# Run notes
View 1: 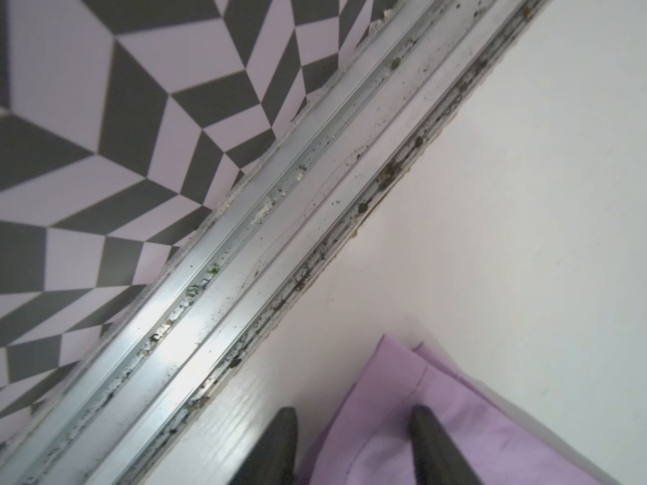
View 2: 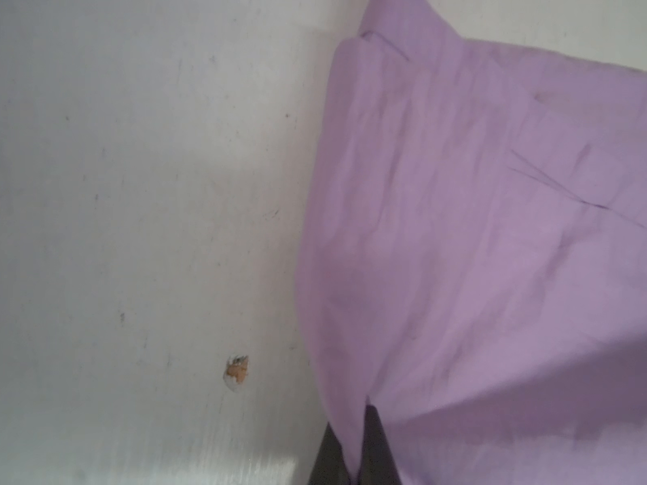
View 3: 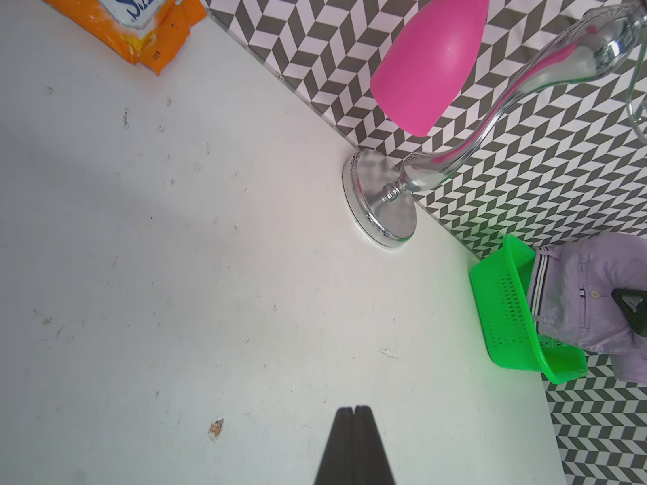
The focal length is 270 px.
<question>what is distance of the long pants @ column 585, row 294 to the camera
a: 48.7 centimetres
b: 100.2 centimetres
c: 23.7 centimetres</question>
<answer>a</answer>
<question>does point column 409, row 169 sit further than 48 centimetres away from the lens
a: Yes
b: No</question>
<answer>b</answer>
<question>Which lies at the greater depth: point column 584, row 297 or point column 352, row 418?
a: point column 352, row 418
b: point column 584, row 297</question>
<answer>b</answer>
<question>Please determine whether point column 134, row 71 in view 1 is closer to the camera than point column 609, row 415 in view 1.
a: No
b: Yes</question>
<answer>b</answer>
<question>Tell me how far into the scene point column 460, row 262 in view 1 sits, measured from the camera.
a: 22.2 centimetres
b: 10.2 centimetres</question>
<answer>b</answer>
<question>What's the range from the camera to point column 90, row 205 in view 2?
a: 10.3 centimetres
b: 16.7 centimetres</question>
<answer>a</answer>
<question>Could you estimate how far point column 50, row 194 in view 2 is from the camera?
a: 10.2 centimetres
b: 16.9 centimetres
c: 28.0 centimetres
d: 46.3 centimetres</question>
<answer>a</answer>
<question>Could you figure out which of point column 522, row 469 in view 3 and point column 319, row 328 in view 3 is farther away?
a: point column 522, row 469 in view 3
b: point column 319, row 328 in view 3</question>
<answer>a</answer>
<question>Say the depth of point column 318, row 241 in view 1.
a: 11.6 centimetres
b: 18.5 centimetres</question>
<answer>a</answer>
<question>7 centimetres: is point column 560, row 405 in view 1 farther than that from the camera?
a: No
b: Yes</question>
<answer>b</answer>
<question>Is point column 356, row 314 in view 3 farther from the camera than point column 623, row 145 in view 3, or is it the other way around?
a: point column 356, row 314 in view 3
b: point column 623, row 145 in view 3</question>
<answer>b</answer>
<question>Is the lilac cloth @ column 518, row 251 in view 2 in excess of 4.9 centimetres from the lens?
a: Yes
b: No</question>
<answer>a</answer>
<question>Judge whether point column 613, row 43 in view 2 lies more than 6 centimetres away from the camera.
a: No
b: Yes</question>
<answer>b</answer>
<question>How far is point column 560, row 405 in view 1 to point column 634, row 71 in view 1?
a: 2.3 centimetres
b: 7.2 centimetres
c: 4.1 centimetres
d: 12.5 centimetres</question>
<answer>d</answer>
